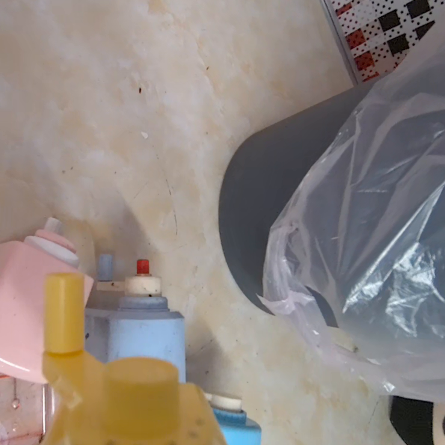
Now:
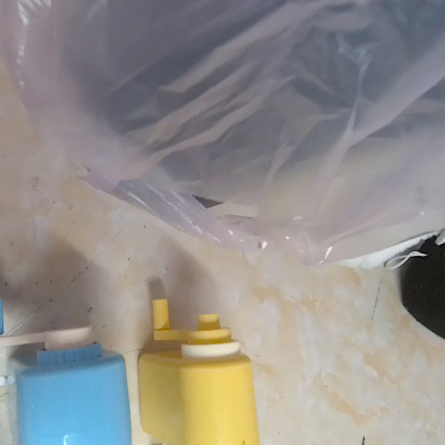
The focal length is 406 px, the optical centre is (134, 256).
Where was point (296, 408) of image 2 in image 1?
out of view
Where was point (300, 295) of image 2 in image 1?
[330, 394]
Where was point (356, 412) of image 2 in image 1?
out of view
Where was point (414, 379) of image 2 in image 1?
out of view
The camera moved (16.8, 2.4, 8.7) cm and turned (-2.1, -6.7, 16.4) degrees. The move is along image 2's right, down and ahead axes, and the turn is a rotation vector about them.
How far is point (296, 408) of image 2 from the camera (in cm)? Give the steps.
Same point in image 1: out of view, so can't triangulate
Depth by eye ~ 34.9 cm
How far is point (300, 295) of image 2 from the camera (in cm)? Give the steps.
Same point in image 1: (330, 394)
Lens distortion: small, but non-square pixels can throw off triangulation
Depth by eye ~ 36.6 cm
